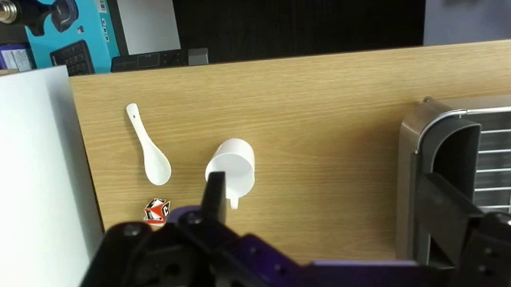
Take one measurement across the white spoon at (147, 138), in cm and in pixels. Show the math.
True size ≈ 13.9 cm
Endpoints: (136, 104), (163, 184)
Apparent size = √((163 - 136)² + (184 - 104)²) = 84 px
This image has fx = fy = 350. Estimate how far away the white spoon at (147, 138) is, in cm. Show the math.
Depth = focal length × true size / apparent size = 350 × 13.9 / 84 = 57.9 cm
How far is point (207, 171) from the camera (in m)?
0.52
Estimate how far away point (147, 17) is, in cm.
94.3
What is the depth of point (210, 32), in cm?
130.1
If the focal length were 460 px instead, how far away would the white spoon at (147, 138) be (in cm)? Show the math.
Depth = focal length × true size / apparent size = 460 × 13.9 / 84 = 76.1 cm
